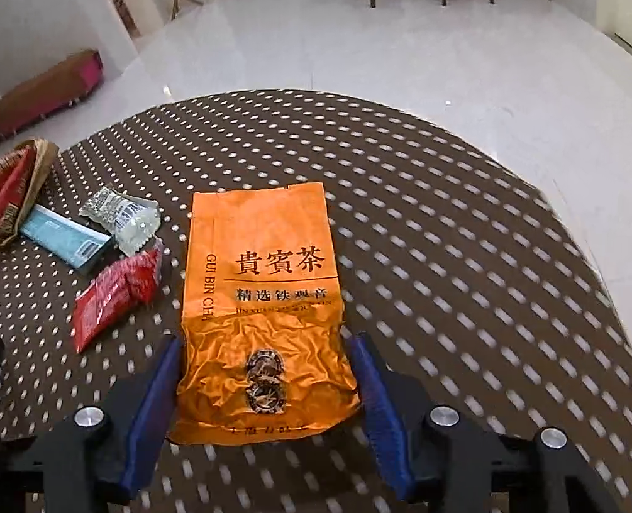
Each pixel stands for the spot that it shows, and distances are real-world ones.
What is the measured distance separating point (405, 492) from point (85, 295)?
0.179 metres

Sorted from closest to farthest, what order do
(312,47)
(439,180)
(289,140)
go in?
(439,180)
(289,140)
(312,47)

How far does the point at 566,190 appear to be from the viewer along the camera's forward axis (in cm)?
105.5

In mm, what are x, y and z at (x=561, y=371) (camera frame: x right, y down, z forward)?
(96, 44, 124)

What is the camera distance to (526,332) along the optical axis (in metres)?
0.137

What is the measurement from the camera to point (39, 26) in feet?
7.185

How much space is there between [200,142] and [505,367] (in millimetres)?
232

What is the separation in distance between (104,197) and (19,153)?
0.394 feet

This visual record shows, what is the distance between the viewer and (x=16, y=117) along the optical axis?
8.023 ft

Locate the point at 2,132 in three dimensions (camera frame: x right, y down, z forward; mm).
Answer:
(-2760, -1123, 2511)

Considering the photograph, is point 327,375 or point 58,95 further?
point 58,95

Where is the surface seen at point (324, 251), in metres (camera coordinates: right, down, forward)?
(0.003, -0.002, 0.134)

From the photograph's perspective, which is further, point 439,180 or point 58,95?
point 58,95

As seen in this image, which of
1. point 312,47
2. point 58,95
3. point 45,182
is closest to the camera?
point 45,182

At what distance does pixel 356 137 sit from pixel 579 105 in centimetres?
164.6

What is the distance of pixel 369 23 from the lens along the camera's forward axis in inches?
83.56

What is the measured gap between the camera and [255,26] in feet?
8.302

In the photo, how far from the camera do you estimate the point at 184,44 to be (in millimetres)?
2654

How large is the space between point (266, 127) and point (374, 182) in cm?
9.2

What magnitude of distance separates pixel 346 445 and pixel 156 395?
0.072 m

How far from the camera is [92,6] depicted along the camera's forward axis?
224.6 centimetres

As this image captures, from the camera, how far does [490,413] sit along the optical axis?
0.122m
